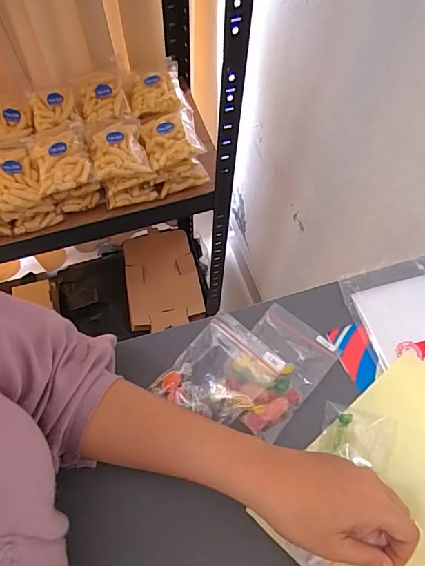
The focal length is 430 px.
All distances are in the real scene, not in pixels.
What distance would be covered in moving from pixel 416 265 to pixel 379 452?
195 mm

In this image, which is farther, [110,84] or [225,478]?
[110,84]

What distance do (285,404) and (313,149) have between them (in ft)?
1.854

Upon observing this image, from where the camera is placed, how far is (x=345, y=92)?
2.174 ft

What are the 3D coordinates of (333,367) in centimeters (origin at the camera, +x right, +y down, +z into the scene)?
(11.0, 7.8, 39.4)

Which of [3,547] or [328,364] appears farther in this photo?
[328,364]

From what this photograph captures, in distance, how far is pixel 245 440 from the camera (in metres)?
0.292

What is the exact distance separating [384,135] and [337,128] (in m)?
0.133

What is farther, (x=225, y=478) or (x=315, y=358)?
(x=315, y=358)

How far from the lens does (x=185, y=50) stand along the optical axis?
85.3 cm

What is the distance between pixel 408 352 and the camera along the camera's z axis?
1.320ft

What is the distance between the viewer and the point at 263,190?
111.0cm

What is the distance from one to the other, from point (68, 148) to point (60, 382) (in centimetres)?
48.8

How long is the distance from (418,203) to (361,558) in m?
0.416

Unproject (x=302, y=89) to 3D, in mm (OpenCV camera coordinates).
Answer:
(156, -336, 790)

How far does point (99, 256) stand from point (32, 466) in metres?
1.156

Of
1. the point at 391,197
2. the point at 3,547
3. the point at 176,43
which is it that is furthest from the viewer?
the point at 176,43

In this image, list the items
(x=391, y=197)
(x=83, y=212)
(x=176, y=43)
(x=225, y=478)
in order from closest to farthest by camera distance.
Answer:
(x=225, y=478) → (x=391, y=197) → (x=83, y=212) → (x=176, y=43)

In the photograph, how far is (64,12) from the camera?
0.902m

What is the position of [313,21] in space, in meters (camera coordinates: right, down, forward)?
(0.151, -0.393, 0.692)

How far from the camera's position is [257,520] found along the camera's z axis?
330mm

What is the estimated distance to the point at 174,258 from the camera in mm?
1305

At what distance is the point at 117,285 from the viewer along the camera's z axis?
1.342m
